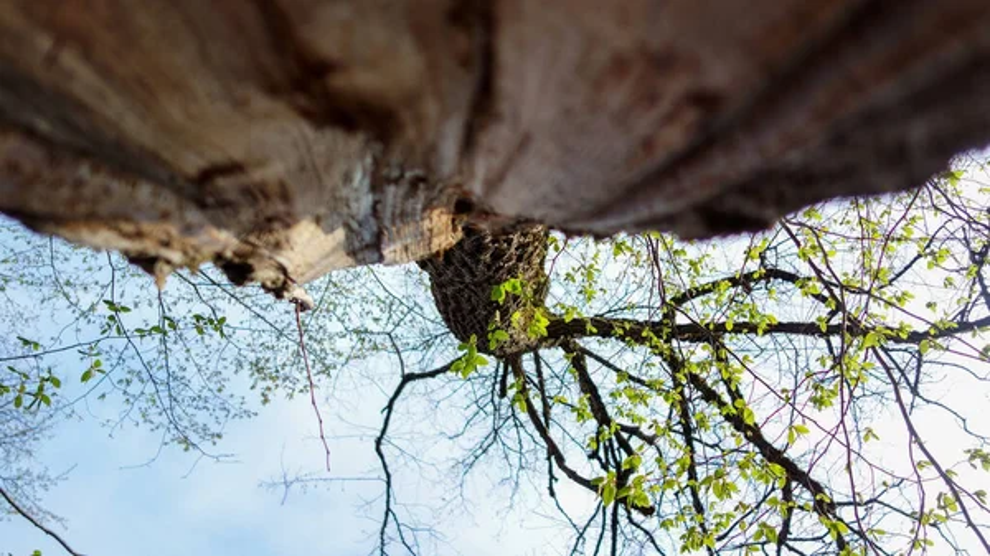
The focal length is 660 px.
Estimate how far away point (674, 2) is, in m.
0.423
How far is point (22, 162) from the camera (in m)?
0.525
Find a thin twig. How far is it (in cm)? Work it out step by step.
Location: (311, 381)
Endpoints: (294, 304), (329, 471)
Apparent span = sqrt((329 - 294)^2 + (471 - 304)^2) = 171 px
Real span ≈ 25.0 cm
Distance = focal length * real span / apparent span = 660 * 25.0 / 171 = 96.5 cm
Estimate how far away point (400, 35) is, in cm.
45.6
